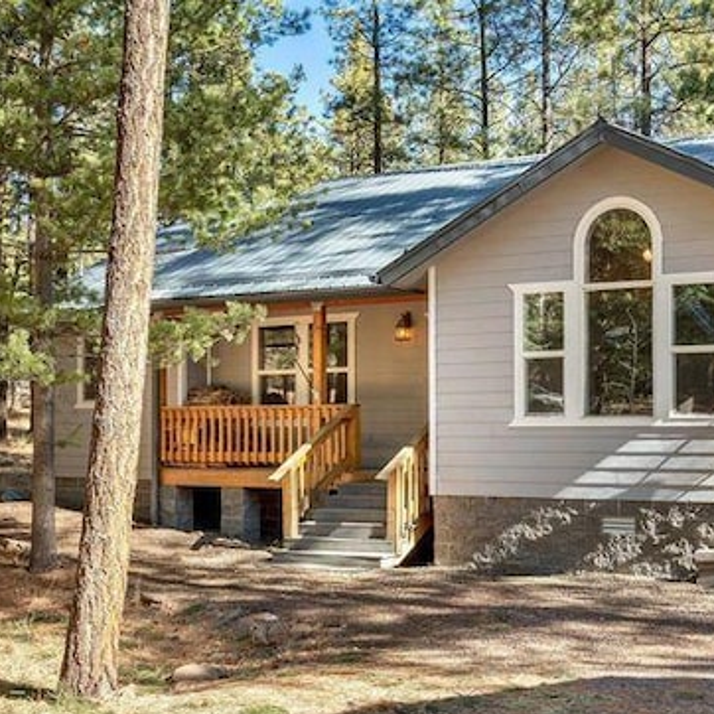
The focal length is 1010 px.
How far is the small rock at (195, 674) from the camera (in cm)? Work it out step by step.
Endpoints: (171, 674), (228, 672)
Real span ≈ 39.2 cm
Span in the image = √((228 - 171)² + (674 - 672)²) = 57 px
Depth = focal length × real span / span in the image = 1010 × 39.2 / 57 = 694.6 cm
